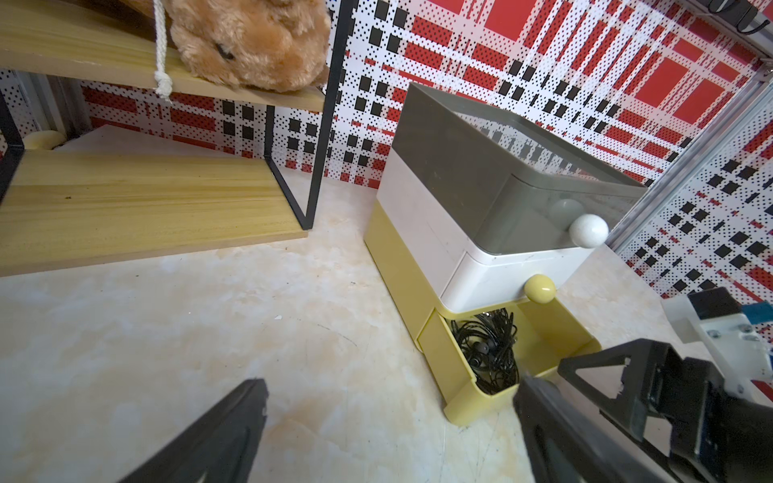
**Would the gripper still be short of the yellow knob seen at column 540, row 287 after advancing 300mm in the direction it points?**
nope

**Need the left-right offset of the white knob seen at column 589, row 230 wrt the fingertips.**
right 172mm

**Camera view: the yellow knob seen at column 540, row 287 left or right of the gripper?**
right

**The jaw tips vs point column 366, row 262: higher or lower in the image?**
lower

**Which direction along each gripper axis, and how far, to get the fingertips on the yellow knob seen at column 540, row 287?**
right 152mm / down 77mm / forward 161mm

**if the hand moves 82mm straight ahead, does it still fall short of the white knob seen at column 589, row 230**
yep

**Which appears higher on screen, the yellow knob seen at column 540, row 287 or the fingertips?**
the yellow knob seen at column 540, row 287

